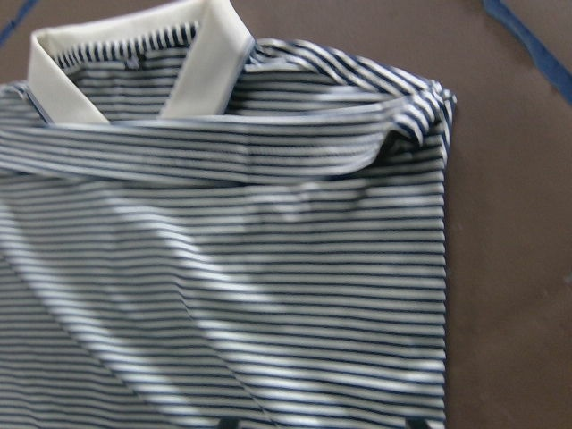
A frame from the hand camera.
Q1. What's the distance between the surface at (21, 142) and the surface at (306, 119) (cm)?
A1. 23.0

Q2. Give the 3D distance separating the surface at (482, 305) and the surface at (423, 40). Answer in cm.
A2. 15.7

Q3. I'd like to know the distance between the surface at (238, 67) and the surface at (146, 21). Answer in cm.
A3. 8.4

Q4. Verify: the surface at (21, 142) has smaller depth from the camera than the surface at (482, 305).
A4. No.

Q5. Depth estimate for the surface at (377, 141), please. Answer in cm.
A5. 24.8

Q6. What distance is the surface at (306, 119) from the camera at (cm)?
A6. 26.5

